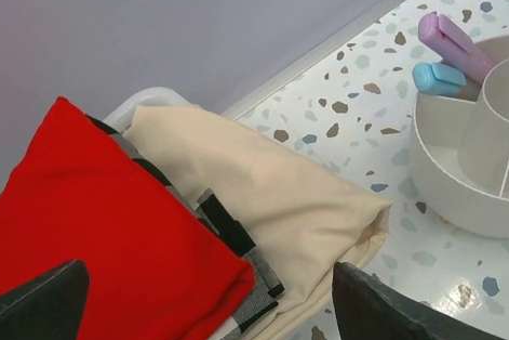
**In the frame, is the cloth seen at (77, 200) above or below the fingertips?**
above

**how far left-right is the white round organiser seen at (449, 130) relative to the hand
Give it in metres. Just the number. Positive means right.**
+0.193

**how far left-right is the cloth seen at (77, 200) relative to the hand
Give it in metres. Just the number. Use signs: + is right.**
-0.101

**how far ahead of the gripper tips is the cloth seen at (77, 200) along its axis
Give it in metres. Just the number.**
0.121

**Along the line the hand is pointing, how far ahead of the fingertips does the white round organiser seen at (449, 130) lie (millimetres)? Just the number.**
198

